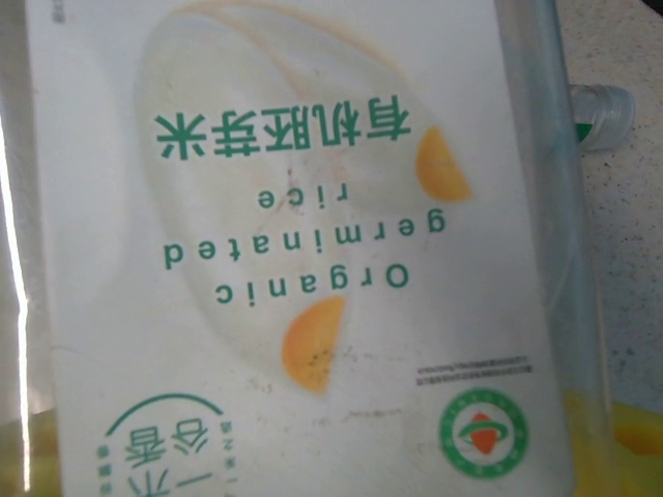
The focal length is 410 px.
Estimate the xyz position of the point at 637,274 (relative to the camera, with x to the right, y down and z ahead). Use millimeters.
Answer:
(190, 14, 250)

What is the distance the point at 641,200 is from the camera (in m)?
0.274

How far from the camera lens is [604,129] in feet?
0.932

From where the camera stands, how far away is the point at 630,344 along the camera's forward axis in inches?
9.11

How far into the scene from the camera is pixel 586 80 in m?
0.321

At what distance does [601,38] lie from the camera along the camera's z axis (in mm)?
344

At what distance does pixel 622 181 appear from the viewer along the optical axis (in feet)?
0.920

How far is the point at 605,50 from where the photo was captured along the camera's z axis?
0.338m

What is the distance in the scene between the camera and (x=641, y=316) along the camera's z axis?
23.9 centimetres

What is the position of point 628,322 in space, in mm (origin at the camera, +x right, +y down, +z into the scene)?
(175, 41, 237)

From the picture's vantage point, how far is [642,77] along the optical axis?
32.5cm
